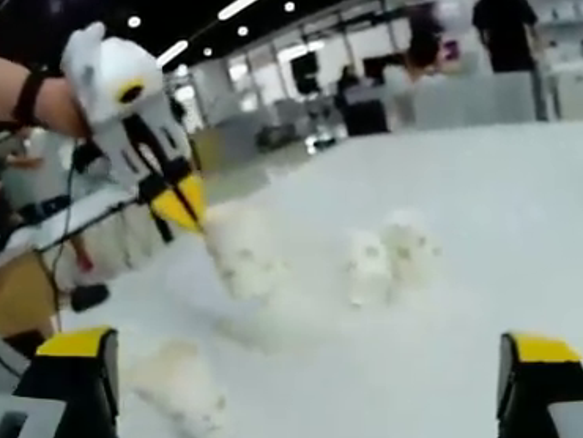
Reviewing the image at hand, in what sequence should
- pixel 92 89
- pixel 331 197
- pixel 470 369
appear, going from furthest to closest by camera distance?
1. pixel 331 197
2. pixel 470 369
3. pixel 92 89

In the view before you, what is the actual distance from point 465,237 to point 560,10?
4.792 meters

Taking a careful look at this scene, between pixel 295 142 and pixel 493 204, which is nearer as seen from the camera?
pixel 493 204

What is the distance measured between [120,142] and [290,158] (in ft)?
15.176

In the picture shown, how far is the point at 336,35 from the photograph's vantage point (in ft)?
15.545

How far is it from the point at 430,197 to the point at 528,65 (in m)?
2.017

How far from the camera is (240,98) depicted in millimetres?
4954

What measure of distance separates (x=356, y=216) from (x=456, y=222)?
0.195 meters

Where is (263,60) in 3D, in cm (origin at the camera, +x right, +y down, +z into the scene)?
(-45.5, -249.0, 484.5)

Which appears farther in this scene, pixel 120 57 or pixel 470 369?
pixel 470 369

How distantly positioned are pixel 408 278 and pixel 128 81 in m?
0.350

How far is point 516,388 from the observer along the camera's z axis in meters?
0.069

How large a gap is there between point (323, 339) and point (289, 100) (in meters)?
5.024

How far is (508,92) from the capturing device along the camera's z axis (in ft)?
2.761

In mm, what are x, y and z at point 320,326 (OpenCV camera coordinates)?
(33, 126, 374)

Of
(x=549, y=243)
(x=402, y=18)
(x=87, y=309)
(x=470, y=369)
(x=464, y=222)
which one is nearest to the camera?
(x=470, y=369)

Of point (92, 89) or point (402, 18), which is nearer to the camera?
point (92, 89)

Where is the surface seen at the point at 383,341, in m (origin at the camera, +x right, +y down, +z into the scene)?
(0.093, 0.128, 0.321)

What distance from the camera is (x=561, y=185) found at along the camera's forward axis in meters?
0.451

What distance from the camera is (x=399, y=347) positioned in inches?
11.99

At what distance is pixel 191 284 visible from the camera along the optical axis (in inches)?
22.09

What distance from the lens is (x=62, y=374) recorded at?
0.067m

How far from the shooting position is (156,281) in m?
0.607
